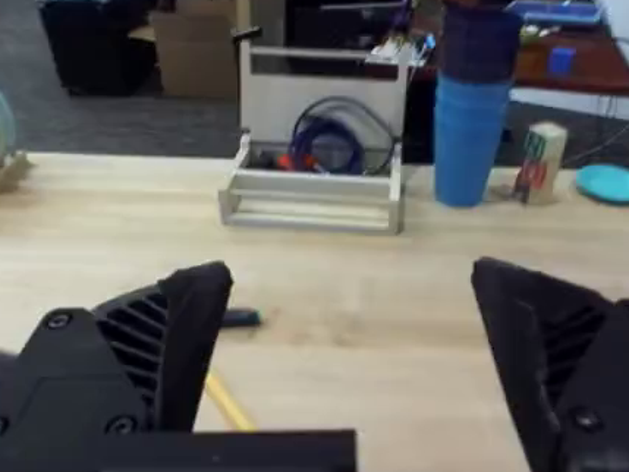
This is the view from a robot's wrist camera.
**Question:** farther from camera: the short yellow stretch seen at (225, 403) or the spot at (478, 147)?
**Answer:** The spot at (478, 147)

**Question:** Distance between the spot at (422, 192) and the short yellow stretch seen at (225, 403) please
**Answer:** 13.7 in

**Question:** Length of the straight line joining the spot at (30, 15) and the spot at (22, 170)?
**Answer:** 207.7 in

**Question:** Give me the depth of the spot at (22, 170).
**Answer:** 26.4 in

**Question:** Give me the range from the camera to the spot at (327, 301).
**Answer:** 18.4 in

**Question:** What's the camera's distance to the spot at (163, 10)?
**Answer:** 126.4 in

